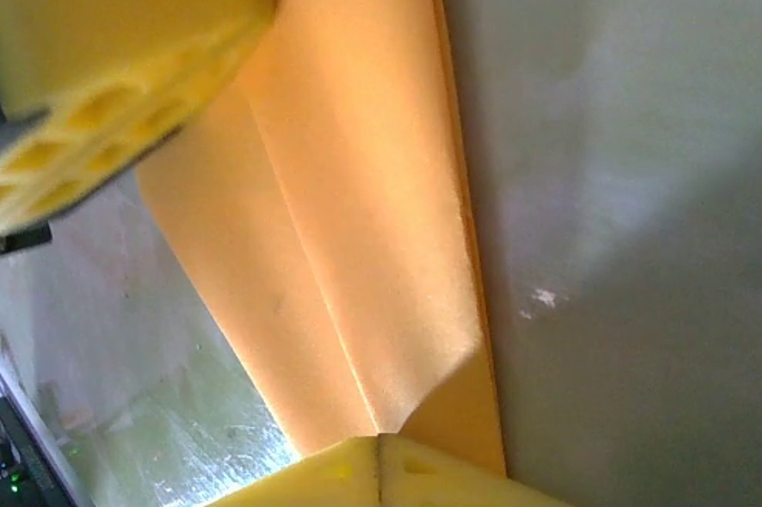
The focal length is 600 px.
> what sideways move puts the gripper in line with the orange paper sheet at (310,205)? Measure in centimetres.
Left: 1.1 centimetres
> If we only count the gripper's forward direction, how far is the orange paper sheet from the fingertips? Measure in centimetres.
1.7 centimetres
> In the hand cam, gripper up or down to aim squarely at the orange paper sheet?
Up
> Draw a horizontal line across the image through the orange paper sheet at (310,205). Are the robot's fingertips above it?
No
